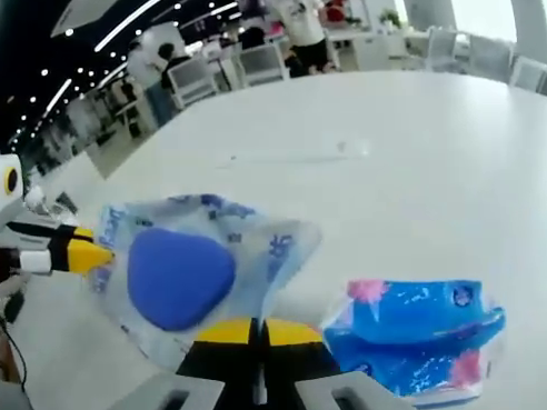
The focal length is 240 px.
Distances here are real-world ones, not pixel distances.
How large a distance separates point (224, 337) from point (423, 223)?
22.7cm

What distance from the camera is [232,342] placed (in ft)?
0.26

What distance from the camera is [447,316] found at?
119mm

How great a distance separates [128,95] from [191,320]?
547.9cm

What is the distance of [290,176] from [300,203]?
6.5cm

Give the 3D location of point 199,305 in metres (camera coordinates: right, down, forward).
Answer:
(-0.046, 0.063, 0.133)

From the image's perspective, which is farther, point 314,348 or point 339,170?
point 339,170

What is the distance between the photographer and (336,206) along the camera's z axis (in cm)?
27.3

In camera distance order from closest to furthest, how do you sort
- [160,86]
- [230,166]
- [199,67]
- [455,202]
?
[455,202] < [230,166] < [199,67] < [160,86]

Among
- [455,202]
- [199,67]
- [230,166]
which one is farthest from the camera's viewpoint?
[199,67]

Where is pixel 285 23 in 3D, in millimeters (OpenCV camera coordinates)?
(159, -1874, 1910)

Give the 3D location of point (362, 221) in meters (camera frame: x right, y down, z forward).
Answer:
(0.098, 0.017, 0.244)

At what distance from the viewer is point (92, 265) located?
0.17 meters

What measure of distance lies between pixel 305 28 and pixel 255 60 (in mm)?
623

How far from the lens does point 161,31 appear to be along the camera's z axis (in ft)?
10.77

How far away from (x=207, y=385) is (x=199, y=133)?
2.126 ft

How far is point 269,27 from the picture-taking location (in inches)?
96.34

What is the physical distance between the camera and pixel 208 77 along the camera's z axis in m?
2.48

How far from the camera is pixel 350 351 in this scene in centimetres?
13.1

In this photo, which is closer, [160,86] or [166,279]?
[166,279]

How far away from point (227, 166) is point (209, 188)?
64mm

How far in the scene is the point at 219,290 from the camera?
13.5 centimetres

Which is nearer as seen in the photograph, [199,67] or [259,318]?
[259,318]
